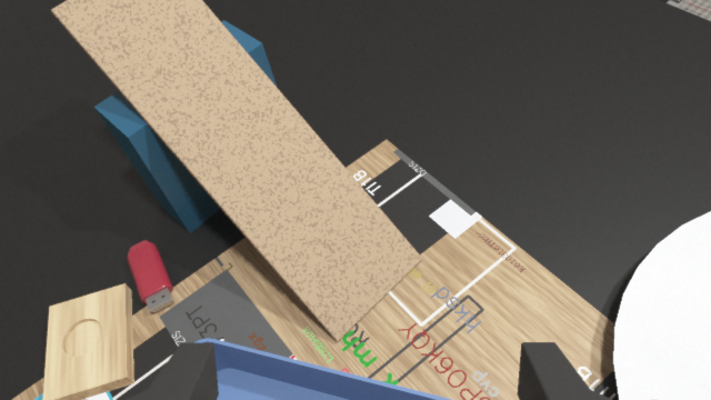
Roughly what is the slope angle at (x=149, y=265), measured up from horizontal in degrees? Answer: Approximately 1°
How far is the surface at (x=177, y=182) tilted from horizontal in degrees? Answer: Approximately 90°
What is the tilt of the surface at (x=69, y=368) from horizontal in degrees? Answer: Approximately 0°
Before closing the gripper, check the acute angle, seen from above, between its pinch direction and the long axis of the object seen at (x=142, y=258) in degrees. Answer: Approximately 61°
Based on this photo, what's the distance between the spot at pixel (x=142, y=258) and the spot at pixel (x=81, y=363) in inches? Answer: Approximately 3 in
